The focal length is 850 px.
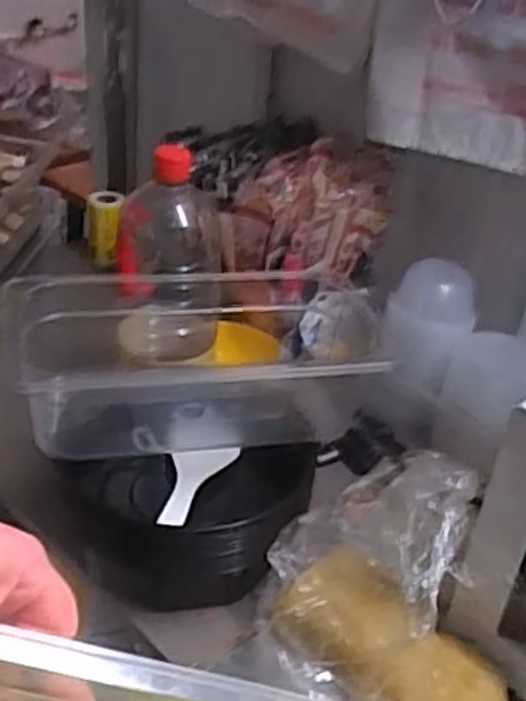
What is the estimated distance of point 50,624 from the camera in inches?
14.37

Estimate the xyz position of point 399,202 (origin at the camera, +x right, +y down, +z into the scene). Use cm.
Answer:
(16.6, -18.0, 103.5)

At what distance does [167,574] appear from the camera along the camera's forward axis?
2.275 feet

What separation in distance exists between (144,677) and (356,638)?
0.307 meters

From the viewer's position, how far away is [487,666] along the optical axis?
2.197ft

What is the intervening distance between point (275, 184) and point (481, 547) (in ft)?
1.669

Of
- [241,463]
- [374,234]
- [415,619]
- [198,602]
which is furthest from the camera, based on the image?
[374,234]

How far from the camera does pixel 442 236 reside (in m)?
1.021

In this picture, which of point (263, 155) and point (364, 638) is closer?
point (364, 638)

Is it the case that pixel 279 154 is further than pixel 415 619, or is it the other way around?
pixel 279 154

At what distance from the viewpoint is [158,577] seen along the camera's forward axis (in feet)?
2.284

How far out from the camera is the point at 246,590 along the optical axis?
73.2cm

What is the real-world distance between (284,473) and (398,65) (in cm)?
46.2

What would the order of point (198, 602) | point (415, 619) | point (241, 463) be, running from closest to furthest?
1. point (415, 619)
2. point (198, 602)
3. point (241, 463)

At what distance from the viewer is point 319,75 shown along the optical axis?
1081 millimetres

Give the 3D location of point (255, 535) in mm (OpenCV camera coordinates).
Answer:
(-6, 145, 659)

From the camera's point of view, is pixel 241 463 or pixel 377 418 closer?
pixel 241 463

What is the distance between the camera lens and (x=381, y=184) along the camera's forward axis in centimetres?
102.9

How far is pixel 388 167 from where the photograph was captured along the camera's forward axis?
1013 millimetres

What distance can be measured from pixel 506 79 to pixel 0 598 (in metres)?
0.740

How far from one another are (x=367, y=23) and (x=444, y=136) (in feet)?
0.582

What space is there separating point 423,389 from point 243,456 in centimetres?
21.0

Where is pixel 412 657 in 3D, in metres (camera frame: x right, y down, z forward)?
(0.110, 0.227, 0.620)
